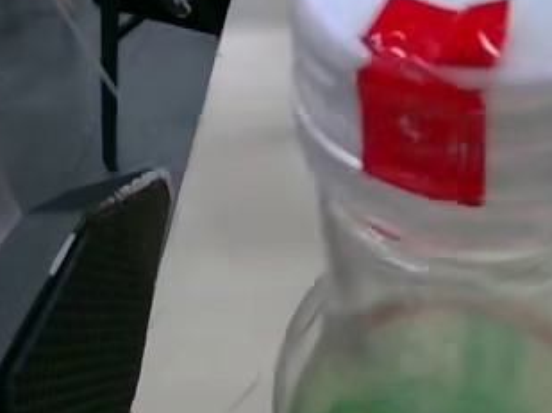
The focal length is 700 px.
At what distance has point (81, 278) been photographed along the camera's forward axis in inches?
2.84

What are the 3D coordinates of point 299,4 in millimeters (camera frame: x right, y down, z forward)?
(2, -18, 61)

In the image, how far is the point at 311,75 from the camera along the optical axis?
0.063m

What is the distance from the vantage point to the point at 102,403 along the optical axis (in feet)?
0.254

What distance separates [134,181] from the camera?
3.57 inches

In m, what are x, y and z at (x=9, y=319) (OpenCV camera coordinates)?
(-0.023, 0.010, 0.065)

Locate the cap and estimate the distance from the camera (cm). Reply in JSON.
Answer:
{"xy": [486, 27], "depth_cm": 5.5}

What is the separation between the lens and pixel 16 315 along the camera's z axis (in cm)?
6.5

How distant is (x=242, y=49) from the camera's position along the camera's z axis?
397 mm

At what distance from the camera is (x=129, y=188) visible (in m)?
0.087

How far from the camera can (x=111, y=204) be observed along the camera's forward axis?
81 millimetres
